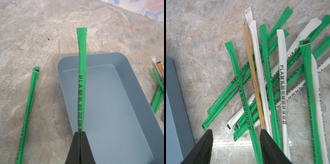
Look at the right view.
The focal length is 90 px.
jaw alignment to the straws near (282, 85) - right: 6.9 cm / up: 1.6 cm
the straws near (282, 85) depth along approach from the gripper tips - 6.9 cm
